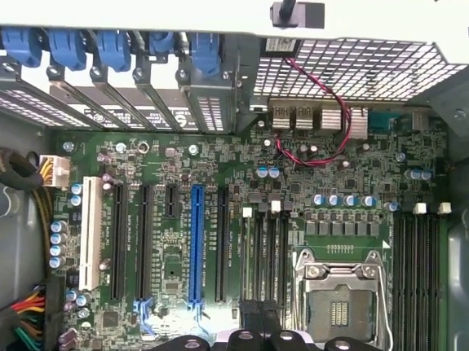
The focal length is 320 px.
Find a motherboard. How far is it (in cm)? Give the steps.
Pixel: (192, 225)
Opposite edges: (54, 256), (408, 235)
Span in the image = √((408 − 54)² + (256 − 235)²) = 355 px
Real span ≈ 28.4 cm
Depth = focal length × real span ÷ span in the image = 320 × 28.4 ÷ 355 = 25.6 cm
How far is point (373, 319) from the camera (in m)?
0.258
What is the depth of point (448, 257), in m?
0.265
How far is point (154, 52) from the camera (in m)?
0.150
